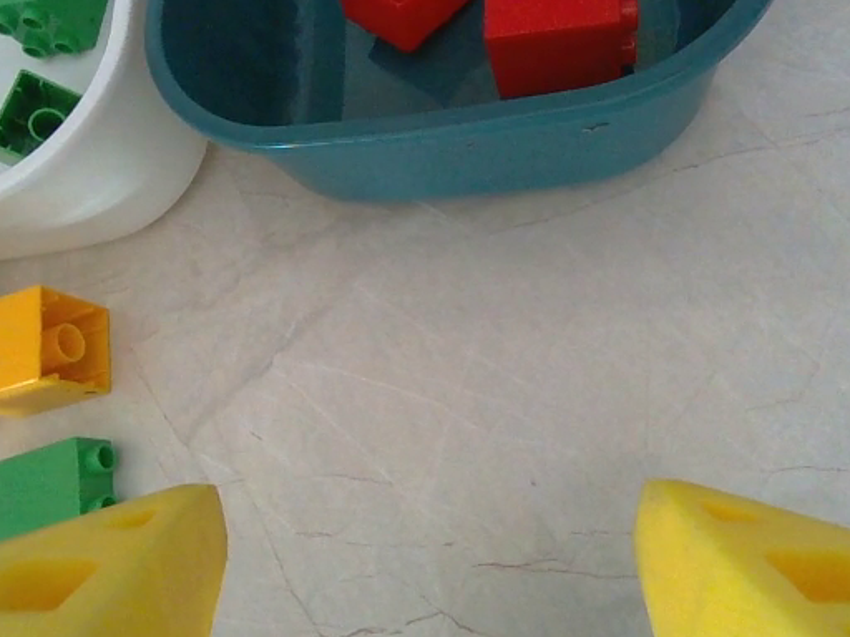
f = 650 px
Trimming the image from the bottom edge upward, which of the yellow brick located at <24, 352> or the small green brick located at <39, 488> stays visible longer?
the yellow brick
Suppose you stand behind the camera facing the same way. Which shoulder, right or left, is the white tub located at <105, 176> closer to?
left
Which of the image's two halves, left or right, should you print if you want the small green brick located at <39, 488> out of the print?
right
